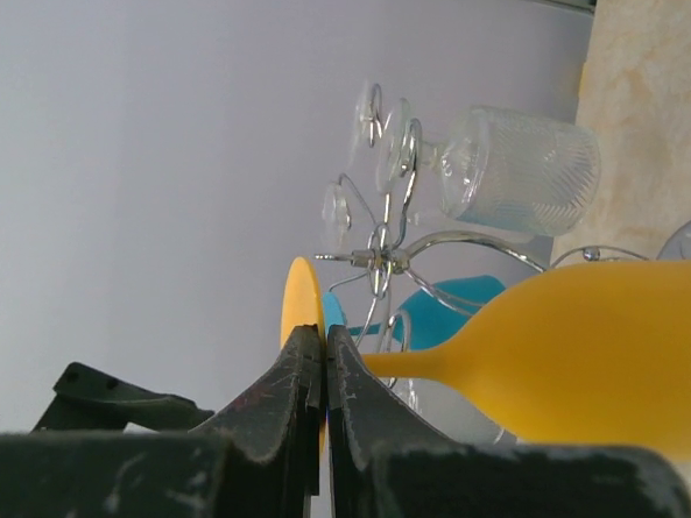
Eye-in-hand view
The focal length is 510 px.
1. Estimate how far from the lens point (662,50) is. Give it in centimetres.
54.1 centimetres
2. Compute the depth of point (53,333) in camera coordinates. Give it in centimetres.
63.7 centimetres
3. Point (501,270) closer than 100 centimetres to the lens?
yes
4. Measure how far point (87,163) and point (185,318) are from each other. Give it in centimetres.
23.1 centimetres
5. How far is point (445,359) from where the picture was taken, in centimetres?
17.9 centimetres
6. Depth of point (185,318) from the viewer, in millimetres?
671 millimetres
